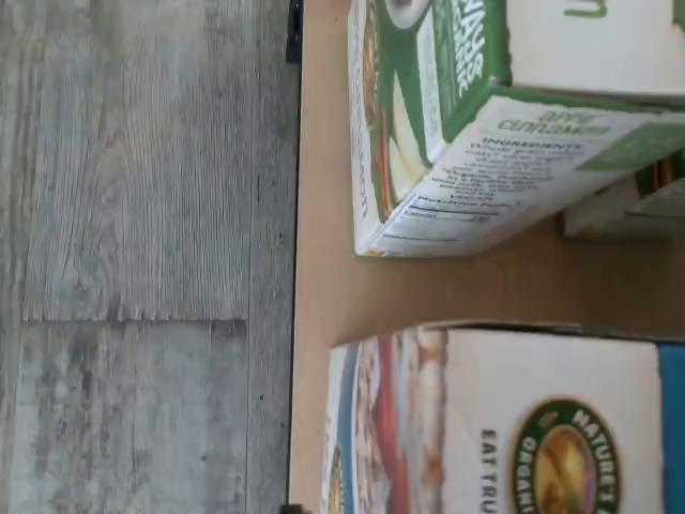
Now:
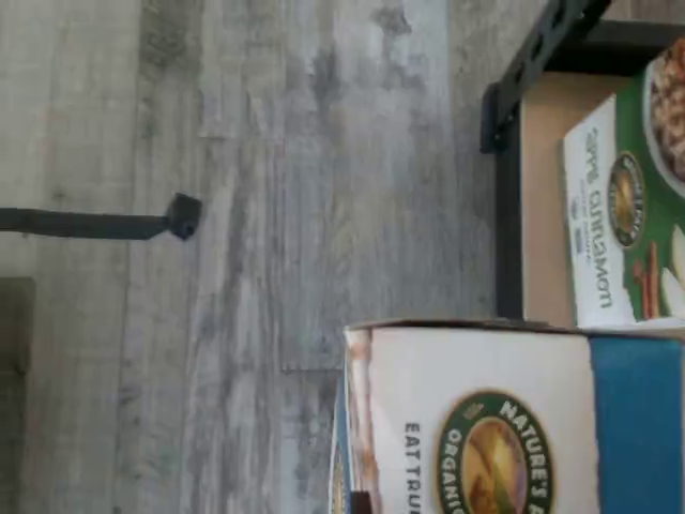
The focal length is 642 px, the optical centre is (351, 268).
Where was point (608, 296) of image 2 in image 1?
[365, 200]
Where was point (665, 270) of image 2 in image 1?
[390, 139]
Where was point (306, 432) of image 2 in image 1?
[50, 396]
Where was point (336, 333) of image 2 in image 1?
[96, 275]
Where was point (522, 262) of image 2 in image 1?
[297, 176]
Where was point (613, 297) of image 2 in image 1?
[367, 198]
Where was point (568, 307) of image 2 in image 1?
[350, 231]
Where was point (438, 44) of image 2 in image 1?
out of view
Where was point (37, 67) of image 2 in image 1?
out of view
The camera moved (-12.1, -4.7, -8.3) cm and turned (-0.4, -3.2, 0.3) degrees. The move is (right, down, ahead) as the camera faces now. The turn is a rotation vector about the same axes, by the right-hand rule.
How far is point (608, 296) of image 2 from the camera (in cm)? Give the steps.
Match in image 1: (365, 200)
Lens distortion: small
With the camera's turn undone = (365, 200) rotated by (0.4, 3.2, -0.3) degrees = (401, 195)
Parallax in x = 401 - 608 = -207 px
Pixels from centre = 401 - 351 = 50 px
Depth = (focal length × move right - pixels from centre × move ahead) / parallax = (642 × (-12.1) - 50 × (-8.3)) / (-207) = (-7768.2 - (-415)) / (-207) = -7353.2 / (-207) = 35.5 cm
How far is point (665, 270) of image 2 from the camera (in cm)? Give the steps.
Match in image 1: (390, 139)
Lens distortion: small
With the camera's turn undone = (390, 139) rotated by (0.4, 3.2, -0.3) degrees = (426, 133)
Parallax in x = 426 - 665 = -239 px
Pixels from centre = 426 - 351 = 75 px
Depth = (focal length × move right - pixels from centre × move ahead) / parallax = (642 × (-12.1) - 75 × (-8.3)) / (-239) = (-7768.2 - (-622.5)) / (-239) = -7145.7 / (-239) = 29.9 cm
